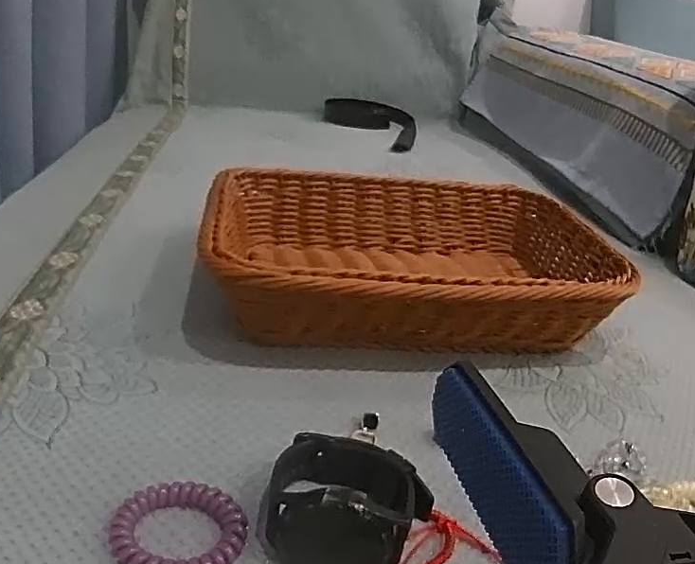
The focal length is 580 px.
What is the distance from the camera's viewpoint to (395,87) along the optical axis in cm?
121.9

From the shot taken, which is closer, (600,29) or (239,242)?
(239,242)

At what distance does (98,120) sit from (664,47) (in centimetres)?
145.4

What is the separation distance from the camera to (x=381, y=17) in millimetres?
1184

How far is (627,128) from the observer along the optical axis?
71.7cm

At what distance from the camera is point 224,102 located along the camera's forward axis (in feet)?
3.831

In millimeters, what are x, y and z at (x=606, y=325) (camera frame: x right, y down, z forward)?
(210, 39, 437)

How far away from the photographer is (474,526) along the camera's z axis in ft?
0.813

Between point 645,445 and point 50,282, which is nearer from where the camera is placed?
point 645,445

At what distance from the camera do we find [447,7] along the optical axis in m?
1.204

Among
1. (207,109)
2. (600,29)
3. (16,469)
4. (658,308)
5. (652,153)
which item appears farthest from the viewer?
(600,29)

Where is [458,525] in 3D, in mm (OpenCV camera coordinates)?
(55, 110, 246)

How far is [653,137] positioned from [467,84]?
0.646 meters

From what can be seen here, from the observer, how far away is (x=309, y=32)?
1.166m

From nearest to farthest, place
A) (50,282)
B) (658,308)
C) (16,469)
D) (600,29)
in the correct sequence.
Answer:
(16,469) → (50,282) → (658,308) → (600,29)

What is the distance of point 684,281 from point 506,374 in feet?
1.162

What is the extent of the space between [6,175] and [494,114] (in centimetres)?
89.6

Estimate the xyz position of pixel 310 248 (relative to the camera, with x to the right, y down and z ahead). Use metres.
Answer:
(-0.030, -0.027, 0.467)

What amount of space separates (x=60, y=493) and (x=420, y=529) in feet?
0.526

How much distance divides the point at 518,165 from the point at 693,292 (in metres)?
0.483

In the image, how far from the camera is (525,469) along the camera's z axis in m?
0.086

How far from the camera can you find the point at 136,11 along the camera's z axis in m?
1.132

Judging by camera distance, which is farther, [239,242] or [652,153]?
[652,153]
